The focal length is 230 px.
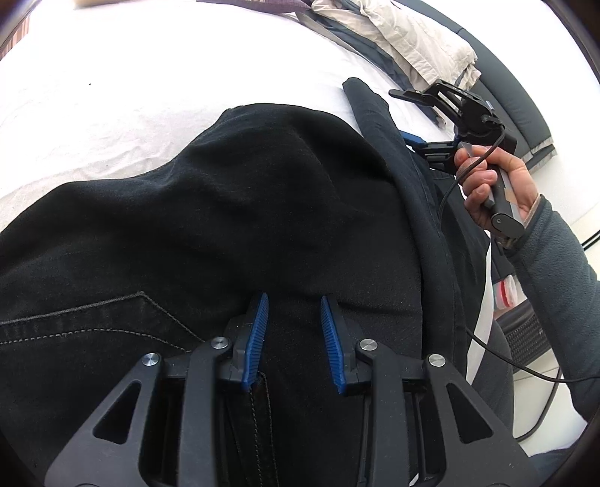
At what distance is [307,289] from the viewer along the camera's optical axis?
129mm

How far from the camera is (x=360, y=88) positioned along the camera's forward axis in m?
0.257

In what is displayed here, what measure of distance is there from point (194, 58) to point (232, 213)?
21.4 centimetres

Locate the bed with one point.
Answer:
[113, 86]

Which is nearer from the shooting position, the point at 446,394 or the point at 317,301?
the point at 446,394

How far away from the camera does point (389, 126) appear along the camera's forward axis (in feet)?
0.710

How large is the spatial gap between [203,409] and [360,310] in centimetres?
11.0

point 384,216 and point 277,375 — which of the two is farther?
point 384,216

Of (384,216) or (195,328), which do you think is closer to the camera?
(195,328)

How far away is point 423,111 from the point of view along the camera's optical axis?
73.1cm

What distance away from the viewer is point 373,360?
0.219 ft

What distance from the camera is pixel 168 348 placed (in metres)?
0.090

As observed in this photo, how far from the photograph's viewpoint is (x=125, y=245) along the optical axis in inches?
3.58

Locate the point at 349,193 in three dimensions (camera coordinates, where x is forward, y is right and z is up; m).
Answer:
(0.159, 0.039, 0.036)

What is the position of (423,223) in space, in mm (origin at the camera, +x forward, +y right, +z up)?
(163, 103, 16)

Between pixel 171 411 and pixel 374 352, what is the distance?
7.4 centimetres

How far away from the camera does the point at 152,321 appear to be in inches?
3.58

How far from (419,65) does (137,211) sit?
96.1 cm
